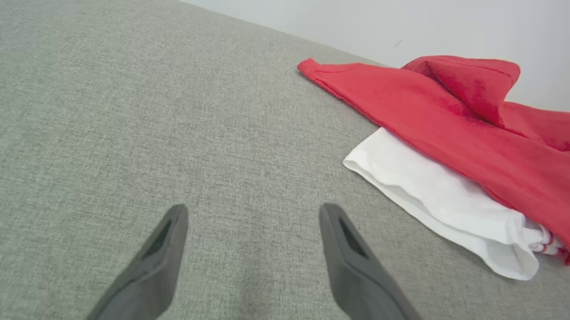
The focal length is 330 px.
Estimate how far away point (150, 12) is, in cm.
30.4
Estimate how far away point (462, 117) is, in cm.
28.5
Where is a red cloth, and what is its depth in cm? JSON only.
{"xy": [543, 158], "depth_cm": 25.2}
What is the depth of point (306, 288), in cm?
14.8
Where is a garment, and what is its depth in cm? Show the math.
Pixel: (447, 202)
Edges: (358, 145), (537, 261)
Span in pixels = sqrt((537 - 358)^2 + (261 - 145)^2) = 213 px
Real span ≈ 12.2 cm
Distance from the camera = focal length * real span / span in pixels = 330 * 12.2 / 213 = 18.9 cm
